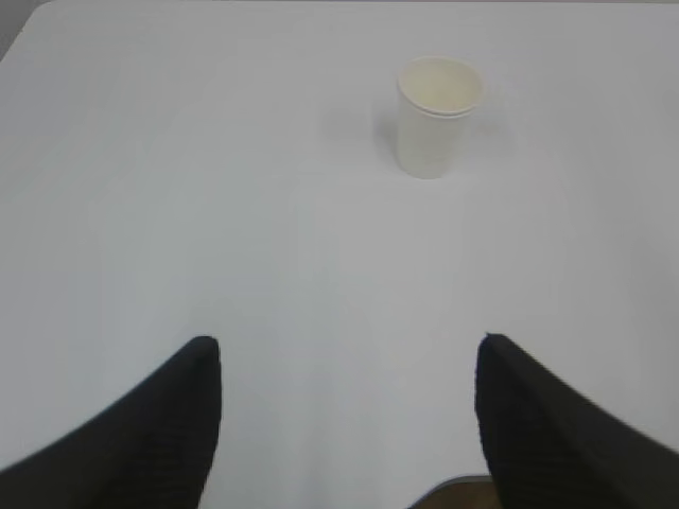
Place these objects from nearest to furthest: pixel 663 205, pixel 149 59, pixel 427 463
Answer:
pixel 427 463, pixel 663 205, pixel 149 59

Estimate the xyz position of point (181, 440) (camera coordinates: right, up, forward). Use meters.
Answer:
(-0.027, -0.035, 0.091)

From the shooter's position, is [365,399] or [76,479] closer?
[76,479]

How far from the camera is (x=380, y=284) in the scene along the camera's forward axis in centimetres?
41.4

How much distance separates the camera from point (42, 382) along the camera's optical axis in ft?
1.181

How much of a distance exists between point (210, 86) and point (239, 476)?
0.395 m

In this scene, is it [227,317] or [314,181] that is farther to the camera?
[314,181]

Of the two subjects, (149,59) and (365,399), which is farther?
(149,59)

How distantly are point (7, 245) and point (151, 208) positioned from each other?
0.374 ft

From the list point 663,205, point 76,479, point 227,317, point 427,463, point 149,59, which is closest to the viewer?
point 76,479

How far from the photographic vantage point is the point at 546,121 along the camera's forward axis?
536 millimetres

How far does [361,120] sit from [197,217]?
195 mm

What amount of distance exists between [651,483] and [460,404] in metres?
0.306

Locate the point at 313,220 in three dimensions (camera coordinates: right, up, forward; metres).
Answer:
(-0.023, 0.015, 0.453)

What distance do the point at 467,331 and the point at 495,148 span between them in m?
0.206

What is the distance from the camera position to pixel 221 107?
0.538 metres

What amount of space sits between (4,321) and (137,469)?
381 mm

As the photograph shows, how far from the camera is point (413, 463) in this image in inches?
13.11

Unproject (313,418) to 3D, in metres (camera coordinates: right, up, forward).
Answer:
(-0.017, -0.121, 0.349)

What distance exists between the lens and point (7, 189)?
465 mm

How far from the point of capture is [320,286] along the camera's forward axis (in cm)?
41.2

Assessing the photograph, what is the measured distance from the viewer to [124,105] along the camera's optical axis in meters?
0.538

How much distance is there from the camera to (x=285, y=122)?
52.7 centimetres
